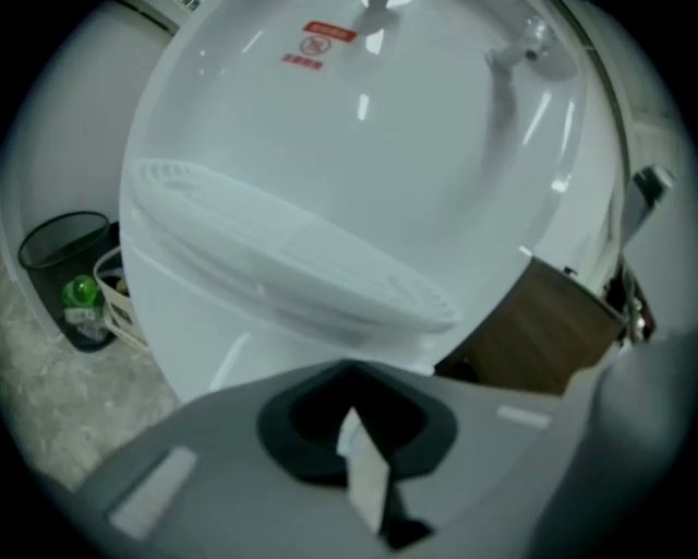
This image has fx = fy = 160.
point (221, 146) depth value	7.3 centimeters.
